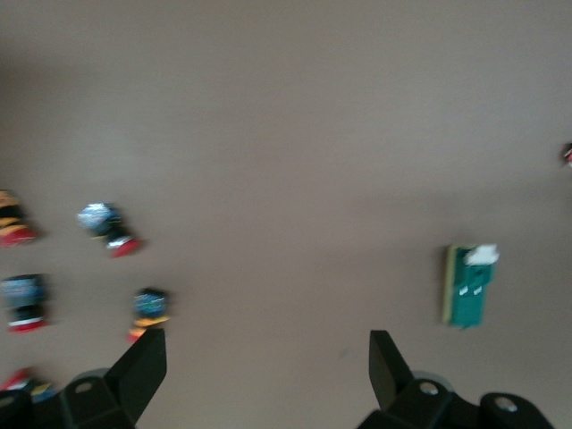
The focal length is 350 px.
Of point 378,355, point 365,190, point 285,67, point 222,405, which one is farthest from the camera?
point 222,405

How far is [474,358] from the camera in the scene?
560 mm

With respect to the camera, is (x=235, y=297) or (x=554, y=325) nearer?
(x=235, y=297)

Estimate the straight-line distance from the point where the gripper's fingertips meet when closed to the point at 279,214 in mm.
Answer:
351

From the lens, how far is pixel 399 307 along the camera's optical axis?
0.540 meters

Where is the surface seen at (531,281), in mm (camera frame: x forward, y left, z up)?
(548, -387, -102)

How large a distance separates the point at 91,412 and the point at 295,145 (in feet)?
1.431

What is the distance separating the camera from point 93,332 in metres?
0.517

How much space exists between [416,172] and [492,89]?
16.2 cm

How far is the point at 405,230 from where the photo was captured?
0.523m

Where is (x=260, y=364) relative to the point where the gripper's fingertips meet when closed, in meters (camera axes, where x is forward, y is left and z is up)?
(0.375, 0.034, -0.165)

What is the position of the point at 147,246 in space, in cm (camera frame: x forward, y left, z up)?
(50.3, 20.7, -4.1)

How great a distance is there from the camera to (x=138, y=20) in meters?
0.461

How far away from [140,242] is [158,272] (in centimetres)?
5.0

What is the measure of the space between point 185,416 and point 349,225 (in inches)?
15.56

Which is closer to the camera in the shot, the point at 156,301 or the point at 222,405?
the point at 156,301

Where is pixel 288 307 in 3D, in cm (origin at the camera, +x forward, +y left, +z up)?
(52.9, 0.1, -13.7)

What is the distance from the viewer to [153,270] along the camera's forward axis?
50.9 centimetres

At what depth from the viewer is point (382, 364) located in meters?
0.129

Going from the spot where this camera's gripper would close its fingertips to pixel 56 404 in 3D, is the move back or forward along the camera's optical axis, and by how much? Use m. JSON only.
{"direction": "back", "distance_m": 0.058}

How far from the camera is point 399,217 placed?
0.520m

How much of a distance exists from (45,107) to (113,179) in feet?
0.426

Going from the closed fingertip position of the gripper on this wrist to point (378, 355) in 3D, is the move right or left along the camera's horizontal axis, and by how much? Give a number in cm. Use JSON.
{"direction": "right", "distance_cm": 4.6}

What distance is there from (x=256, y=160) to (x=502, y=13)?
406 millimetres

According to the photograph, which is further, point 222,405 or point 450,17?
point 222,405

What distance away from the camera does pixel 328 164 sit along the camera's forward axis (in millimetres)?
503

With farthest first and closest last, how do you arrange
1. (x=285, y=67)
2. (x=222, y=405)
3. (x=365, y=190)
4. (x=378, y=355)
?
(x=222, y=405), (x=365, y=190), (x=285, y=67), (x=378, y=355)
